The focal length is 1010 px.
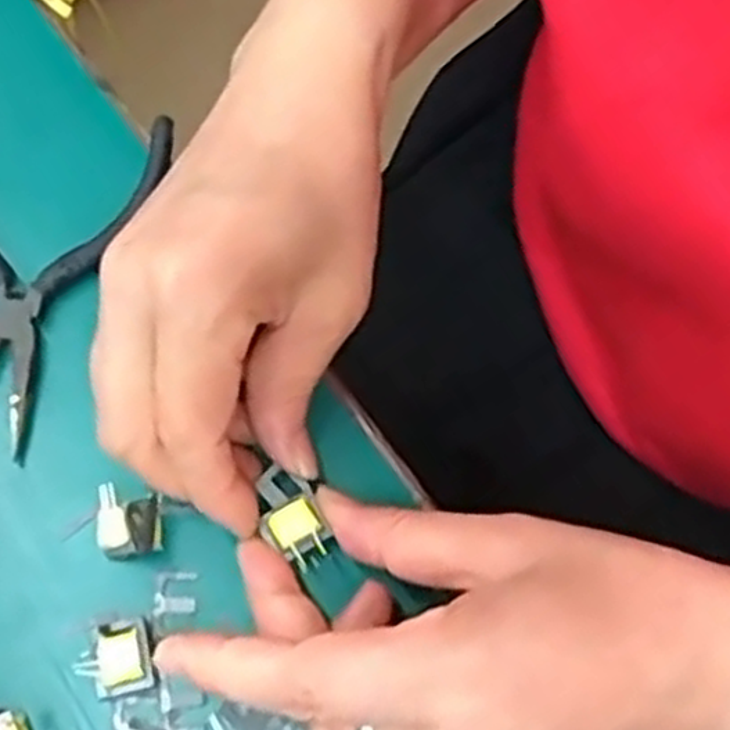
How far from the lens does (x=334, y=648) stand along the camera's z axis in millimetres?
243

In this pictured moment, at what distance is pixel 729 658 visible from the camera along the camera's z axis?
24.9cm

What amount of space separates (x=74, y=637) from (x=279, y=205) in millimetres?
139

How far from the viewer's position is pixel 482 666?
0.763 feet

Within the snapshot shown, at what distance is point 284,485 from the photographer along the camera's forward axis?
11.94 inches

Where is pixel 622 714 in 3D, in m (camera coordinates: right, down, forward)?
(0.060, 0.081, 0.243)

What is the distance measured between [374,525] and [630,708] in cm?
8.3

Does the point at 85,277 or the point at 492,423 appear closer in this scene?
the point at 85,277

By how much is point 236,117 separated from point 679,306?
13.4 centimetres

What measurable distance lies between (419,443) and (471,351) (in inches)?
1.80

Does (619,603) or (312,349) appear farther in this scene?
(312,349)

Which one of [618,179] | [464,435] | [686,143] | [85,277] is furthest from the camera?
[464,435]

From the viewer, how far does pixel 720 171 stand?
0.788ft

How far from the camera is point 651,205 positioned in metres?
0.265

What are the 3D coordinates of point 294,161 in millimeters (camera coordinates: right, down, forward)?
(-18, -53, 258)

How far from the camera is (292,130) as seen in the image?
0.265 m

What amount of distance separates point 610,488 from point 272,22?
9.51 inches

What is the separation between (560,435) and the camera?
43.3cm

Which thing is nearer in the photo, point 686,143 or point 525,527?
point 686,143

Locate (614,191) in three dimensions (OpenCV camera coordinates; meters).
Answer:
(0.068, -0.047, 0.275)

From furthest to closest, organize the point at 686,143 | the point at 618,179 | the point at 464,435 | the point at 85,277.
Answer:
the point at 464,435, the point at 85,277, the point at 618,179, the point at 686,143

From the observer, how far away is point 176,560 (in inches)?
11.84

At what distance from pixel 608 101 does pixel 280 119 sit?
8.6cm
